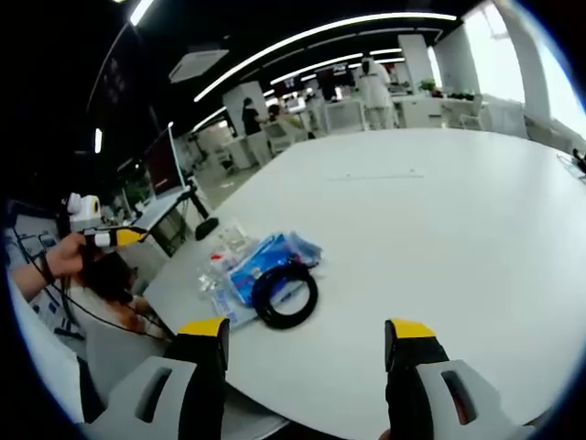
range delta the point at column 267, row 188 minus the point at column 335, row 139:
-0.28 m
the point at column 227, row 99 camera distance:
4.04 m
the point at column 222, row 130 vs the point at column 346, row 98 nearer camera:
the point at column 346, row 98
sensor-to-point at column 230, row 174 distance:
4.16 m
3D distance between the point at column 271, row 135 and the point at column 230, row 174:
1.84 m
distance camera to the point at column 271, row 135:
2.77 m
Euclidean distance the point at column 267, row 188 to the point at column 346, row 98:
2.94 m
